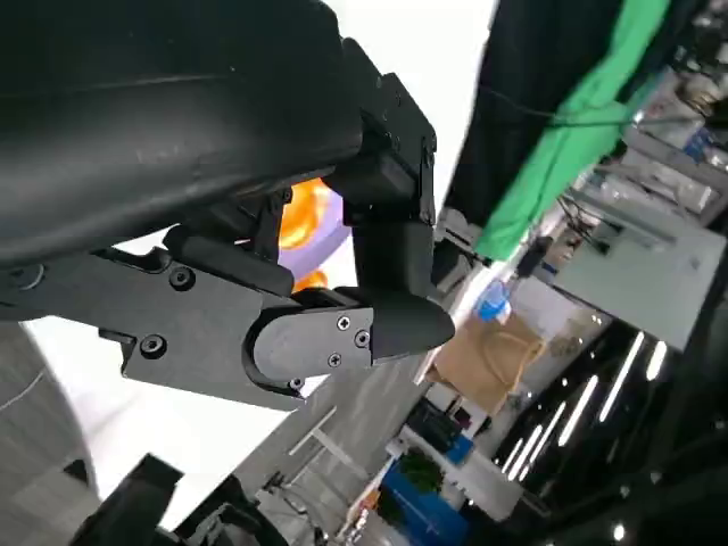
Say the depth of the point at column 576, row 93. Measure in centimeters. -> around 67.9 centimeters
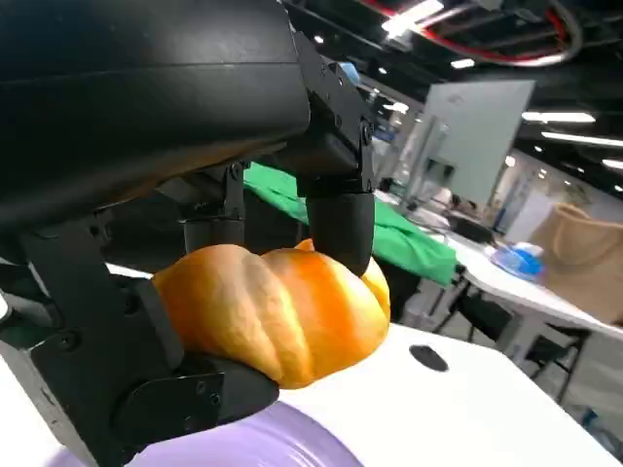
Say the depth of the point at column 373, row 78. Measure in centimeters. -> around 522.3 centimeters
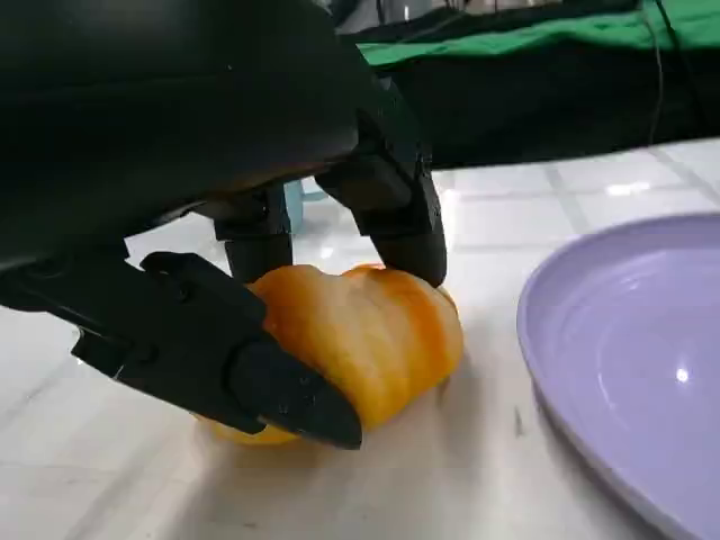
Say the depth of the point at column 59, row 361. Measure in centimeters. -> around 22.6 centimeters
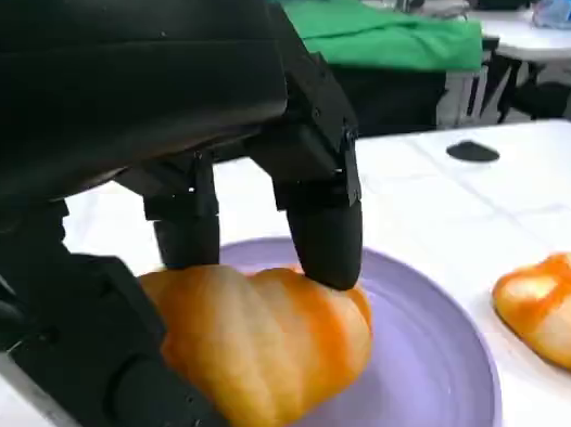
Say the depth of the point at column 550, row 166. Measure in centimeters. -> around 44.8 centimeters
